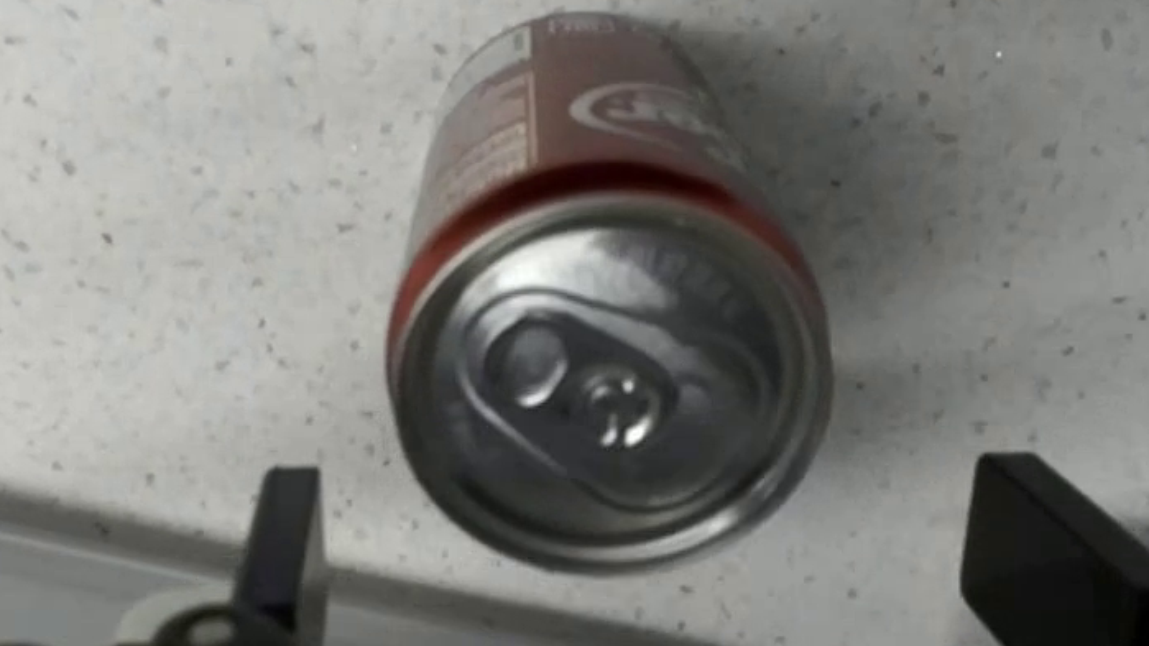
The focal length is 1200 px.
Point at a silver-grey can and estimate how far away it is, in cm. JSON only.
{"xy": [610, 355], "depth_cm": 14.6}
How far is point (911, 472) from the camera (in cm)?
27.1
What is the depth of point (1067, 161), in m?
0.236
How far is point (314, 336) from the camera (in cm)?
26.4
